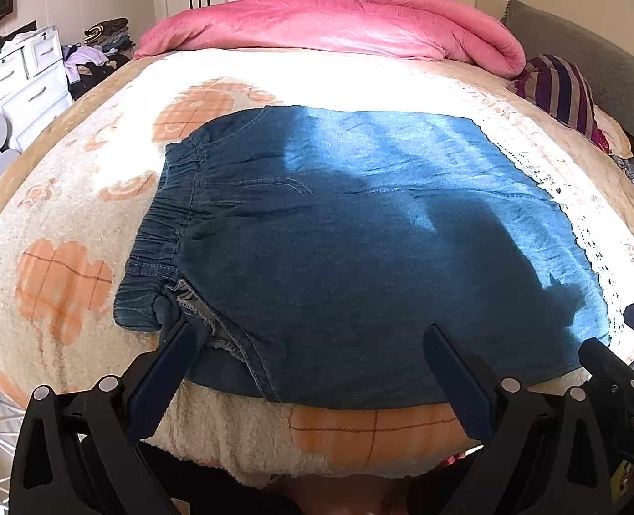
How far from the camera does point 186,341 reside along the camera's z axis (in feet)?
0.31

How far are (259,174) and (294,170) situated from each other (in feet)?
0.11

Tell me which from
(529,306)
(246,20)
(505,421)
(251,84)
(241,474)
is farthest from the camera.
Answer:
(246,20)

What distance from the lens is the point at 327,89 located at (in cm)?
41.4

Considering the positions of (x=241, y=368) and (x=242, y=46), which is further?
(x=242, y=46)

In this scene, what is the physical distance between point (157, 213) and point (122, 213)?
68 mm

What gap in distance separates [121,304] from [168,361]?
0.09 m

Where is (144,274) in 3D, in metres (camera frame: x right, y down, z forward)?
(-0.108, 0.011, 0.151)

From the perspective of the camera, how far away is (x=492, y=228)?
0.757 ft

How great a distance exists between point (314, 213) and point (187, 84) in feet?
1.42

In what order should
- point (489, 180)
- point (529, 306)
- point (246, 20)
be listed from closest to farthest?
point (529, 306)
point (489, 180)
point (246, 20)

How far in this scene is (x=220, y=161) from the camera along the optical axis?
237 millimetres

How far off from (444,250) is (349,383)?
0.13 meters

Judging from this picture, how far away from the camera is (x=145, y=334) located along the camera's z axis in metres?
0.15

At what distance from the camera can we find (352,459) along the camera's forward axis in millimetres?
138

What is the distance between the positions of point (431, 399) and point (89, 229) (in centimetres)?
30.9

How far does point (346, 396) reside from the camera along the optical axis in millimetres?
143

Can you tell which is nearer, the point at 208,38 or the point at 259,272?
the point at 259,272

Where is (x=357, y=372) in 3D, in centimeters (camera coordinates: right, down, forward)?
(2.3, 6.6, 15.0)

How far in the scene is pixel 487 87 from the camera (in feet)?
2.19

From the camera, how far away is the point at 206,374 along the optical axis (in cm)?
13.7

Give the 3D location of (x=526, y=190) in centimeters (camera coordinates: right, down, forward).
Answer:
(27.0, -8.3, 27.8)

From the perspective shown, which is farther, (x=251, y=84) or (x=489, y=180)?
(x=251, y=84)
